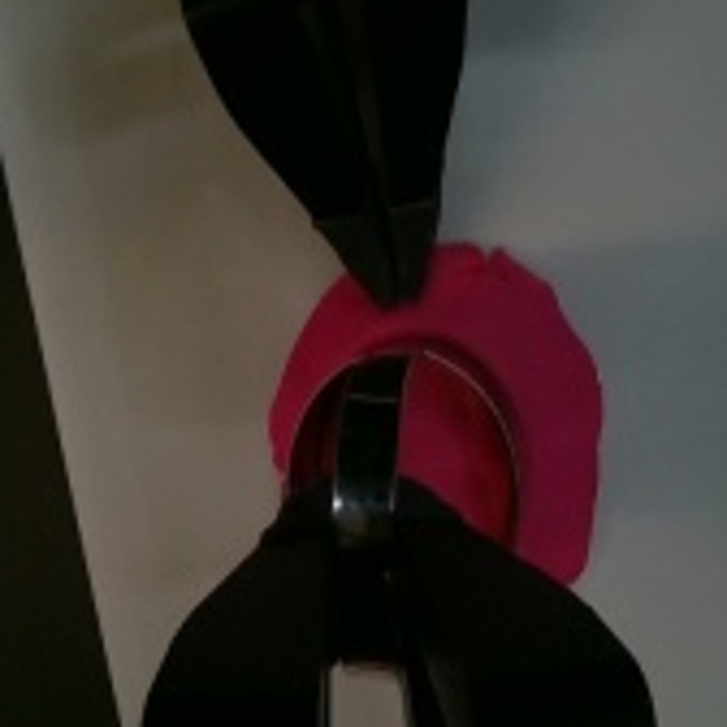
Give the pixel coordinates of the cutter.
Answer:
(517, 460)

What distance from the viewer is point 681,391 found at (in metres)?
0.182

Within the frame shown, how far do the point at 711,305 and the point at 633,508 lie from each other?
44 mm

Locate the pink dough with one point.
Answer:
(512, 344)

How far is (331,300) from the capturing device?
192 millimetres

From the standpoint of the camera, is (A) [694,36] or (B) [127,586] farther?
(B) [127,586]

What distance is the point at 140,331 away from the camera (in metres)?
0.203

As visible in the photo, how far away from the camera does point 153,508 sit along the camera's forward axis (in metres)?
0.209

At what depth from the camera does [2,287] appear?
21.3 cm

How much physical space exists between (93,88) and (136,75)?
0.046 feet

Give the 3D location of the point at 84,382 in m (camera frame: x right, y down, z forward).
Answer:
(-0.088, 0.005, 0.209)

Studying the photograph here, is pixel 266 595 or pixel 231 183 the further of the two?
pixel 231 183

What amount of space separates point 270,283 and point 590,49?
0.311ft

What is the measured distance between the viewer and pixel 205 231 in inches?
7.76

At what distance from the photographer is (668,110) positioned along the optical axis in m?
0.176

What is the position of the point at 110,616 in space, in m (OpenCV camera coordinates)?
(-0.085, 0.063, 0.217)

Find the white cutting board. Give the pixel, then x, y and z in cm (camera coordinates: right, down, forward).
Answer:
(157, 352), at (-6.3, -0.2, 20.3)

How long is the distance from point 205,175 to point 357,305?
0.053m

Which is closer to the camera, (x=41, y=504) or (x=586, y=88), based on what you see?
(x=586, y=88)

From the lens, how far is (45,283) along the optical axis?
208 millimetres
